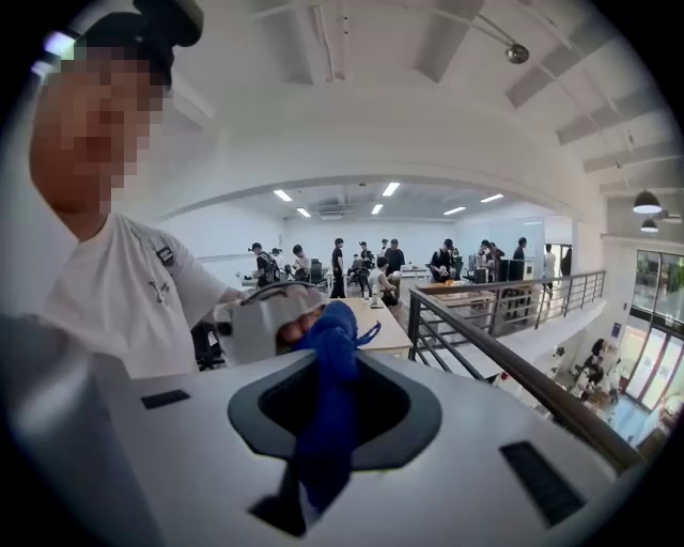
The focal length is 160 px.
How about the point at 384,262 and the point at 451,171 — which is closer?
the point at 451,171

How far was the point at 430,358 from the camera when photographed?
1.870 meters

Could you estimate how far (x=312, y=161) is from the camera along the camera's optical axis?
143.4 centimetres

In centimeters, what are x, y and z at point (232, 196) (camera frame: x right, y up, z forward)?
(-129.7, 89.9, 159.3)

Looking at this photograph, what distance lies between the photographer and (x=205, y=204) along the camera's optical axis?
5.460 feet

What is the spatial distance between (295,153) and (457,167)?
1.752 metres

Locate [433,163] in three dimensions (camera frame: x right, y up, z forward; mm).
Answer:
(951, 1135, 1381)

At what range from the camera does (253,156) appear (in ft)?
4.727

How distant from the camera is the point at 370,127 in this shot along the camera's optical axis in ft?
4.394

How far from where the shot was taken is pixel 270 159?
1.443 meters

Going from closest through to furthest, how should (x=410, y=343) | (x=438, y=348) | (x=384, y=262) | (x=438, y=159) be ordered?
1. (x=410, y=343)
2. (x=438, y=159)
3. (x=438, y=348)
4. (x=384, y=262)

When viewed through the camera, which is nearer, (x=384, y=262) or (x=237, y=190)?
(x=237, y=190)

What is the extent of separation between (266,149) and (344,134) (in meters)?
0.854

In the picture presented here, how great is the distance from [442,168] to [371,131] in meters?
0.842

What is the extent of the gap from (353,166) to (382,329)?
5.188 ft

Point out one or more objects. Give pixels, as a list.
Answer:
- cloth (327, 395)

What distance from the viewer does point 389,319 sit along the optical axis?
62.05 inches

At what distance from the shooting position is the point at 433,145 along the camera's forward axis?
4.398 ft
